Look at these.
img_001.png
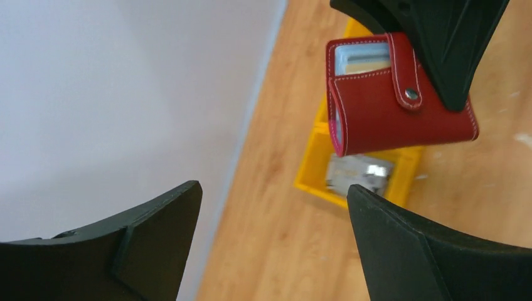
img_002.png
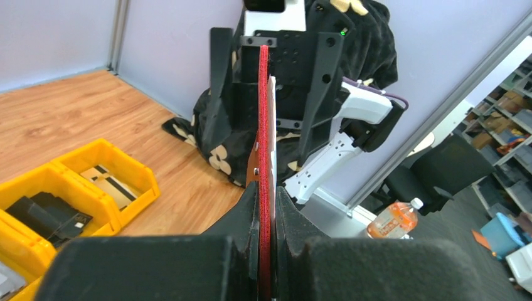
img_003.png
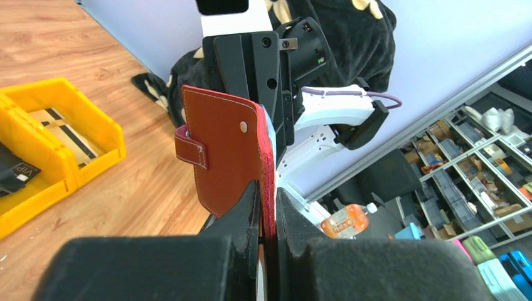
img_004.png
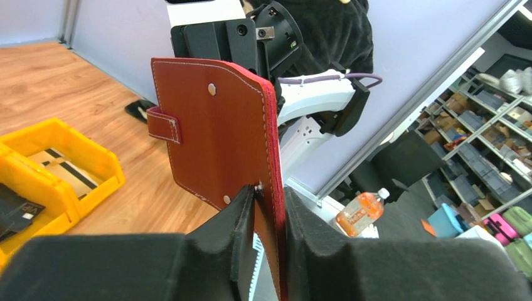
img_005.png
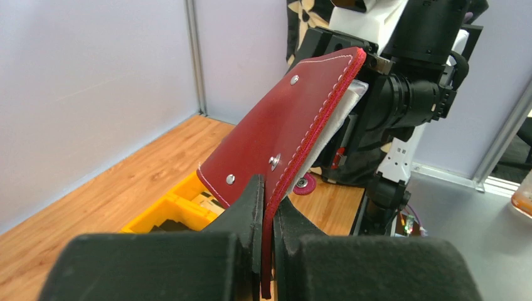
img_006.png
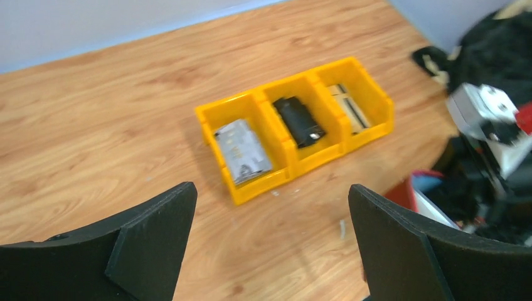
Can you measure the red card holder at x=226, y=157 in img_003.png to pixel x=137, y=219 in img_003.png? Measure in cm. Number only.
43.6
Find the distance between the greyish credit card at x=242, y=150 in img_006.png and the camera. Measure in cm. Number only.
50.6
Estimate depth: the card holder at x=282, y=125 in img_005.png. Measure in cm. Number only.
14.2
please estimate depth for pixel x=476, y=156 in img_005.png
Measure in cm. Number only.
78.3
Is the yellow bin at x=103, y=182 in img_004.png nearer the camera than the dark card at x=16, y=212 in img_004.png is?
no
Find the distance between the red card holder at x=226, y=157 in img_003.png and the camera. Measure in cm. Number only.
17.2
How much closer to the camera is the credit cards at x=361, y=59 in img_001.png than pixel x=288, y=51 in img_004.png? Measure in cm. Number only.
10.9
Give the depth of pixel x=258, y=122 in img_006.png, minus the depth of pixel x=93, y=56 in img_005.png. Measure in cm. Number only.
-18.4
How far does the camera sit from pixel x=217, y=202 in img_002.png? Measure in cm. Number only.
73.3
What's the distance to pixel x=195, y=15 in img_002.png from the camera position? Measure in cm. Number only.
84.7
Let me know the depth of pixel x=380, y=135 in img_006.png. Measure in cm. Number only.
56.1
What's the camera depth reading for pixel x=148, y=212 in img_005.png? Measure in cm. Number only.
58.1
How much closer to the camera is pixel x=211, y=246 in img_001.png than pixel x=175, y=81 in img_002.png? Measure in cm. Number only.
21.2
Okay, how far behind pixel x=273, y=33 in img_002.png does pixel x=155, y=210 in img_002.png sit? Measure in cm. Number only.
37.5
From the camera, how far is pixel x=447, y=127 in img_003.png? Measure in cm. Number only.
580.4
